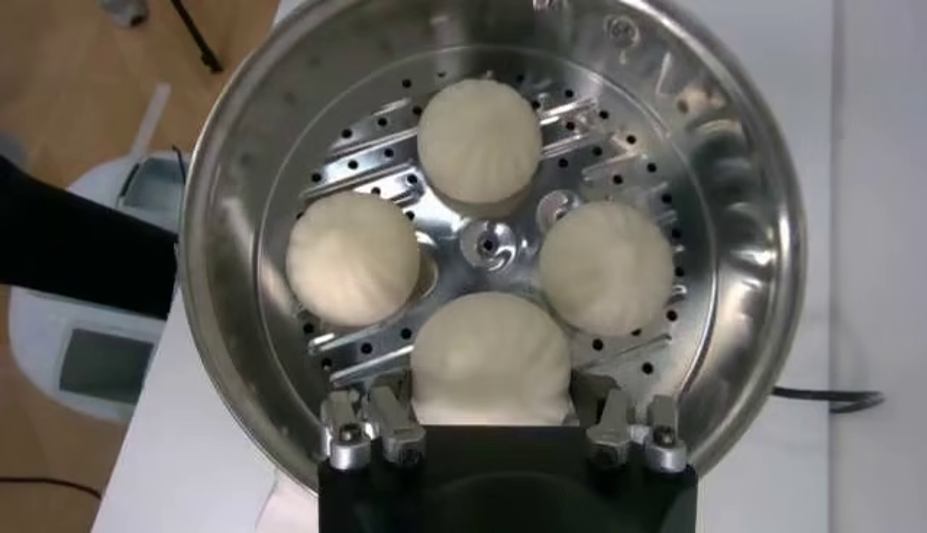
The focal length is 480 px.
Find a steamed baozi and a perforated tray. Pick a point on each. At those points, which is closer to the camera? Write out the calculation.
Steamed baozi: pixel (490, 355), depth ≈ 22.3 cm
Perforated tray: pixel (493, 244), depth ≈ 29.8 cm
Depths: 22.3 < 29.8
Closer to the camera: steamed baozi
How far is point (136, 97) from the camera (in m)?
1.33
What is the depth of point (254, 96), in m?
0.25
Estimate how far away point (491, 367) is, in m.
0.22
